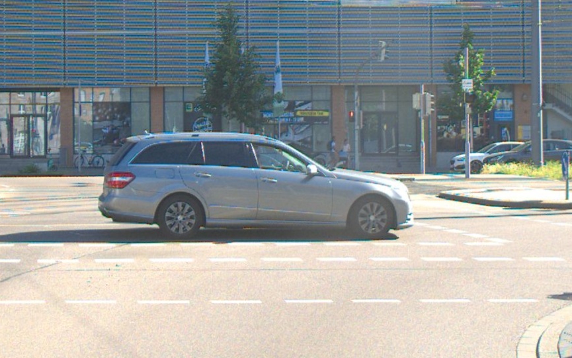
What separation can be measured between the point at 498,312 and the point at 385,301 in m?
1.13

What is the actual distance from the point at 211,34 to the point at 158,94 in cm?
462

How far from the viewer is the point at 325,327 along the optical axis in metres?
8.86

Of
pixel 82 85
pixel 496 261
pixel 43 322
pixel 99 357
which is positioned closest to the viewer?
pixel 99 357

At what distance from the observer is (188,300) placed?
33.5ft

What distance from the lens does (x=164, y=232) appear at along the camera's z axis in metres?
15.5

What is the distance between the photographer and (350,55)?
62682 millimetres

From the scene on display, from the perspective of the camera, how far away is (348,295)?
10.7 metres

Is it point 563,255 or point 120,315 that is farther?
point 563,255

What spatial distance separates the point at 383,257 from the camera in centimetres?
1366

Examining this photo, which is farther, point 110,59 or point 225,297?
point 110,59

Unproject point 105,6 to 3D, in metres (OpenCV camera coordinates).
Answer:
(-10.58, -9.60, 61.81)

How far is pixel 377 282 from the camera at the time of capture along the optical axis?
11.7 m

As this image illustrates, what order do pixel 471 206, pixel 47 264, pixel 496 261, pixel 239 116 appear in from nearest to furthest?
pixel 47 264 → pixel 496 261 → pixel 471 206 → pixel 239 116

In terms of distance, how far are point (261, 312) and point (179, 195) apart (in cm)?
617

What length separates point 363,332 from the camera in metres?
8.81

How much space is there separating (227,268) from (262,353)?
4.58m

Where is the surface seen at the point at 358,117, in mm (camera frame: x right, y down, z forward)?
(3669, -3020, 54939)

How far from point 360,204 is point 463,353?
26.1 feet

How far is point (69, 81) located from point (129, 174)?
47.8m

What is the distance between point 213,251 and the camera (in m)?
14.0

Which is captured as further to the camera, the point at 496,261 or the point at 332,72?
the point at 332,72

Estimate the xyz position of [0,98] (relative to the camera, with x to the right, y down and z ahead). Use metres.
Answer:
(-17.46, -4.65, 64.33)
